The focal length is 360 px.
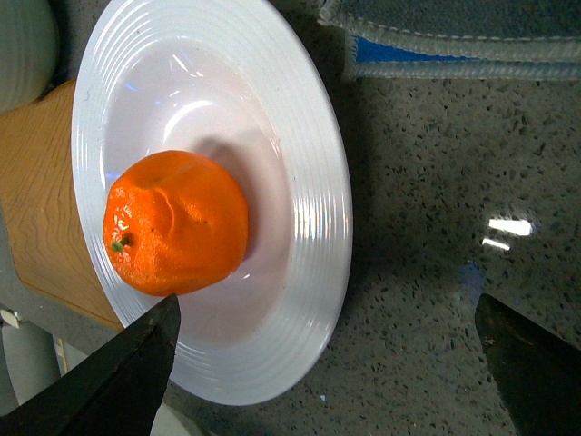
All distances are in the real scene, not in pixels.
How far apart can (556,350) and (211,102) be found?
174 mm

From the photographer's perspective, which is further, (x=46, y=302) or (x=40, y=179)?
(x=46, y=302)

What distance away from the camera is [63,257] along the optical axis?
355 mm

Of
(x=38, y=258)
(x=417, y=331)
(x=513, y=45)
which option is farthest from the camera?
(x=38, y=258)

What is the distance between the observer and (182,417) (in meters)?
0.28

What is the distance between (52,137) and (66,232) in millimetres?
87

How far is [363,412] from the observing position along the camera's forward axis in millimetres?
173

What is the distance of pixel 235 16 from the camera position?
0.14 m

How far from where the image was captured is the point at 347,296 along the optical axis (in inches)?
6.56

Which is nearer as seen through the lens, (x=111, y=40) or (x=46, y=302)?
(x=111, y=40)

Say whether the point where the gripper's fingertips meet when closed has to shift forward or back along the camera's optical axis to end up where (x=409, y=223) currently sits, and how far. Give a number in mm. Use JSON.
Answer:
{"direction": "forward", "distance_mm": 43}

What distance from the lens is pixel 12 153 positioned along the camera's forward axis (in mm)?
390

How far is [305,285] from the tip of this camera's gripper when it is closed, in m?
0.05

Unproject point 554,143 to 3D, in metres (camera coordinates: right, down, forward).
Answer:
(0.081, -0.024, 0.110)

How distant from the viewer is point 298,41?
125 mm

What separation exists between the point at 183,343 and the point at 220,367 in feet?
0.10

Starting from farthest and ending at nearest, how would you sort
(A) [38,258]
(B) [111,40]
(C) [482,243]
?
(A) [38,258] > (B) [111,40] > (C) [482,243]

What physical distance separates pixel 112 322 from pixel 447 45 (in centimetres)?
31.9

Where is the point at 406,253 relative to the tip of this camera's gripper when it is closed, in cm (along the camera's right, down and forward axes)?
(3.9, -1.0, 4.6)

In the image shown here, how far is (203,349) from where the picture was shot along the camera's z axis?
0.20 metres

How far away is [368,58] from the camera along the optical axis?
13.8 centimetres

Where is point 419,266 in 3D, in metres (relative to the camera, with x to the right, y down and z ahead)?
(0.051, 0.018, 0.143)

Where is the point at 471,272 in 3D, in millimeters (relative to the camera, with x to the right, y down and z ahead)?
(66, 19, 132)

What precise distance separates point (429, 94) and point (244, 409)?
0.21m

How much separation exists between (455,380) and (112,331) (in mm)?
294

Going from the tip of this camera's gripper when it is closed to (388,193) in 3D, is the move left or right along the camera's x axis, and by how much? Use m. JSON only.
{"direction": "right", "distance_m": 0.031}

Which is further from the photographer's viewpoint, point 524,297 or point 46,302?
point 46,302
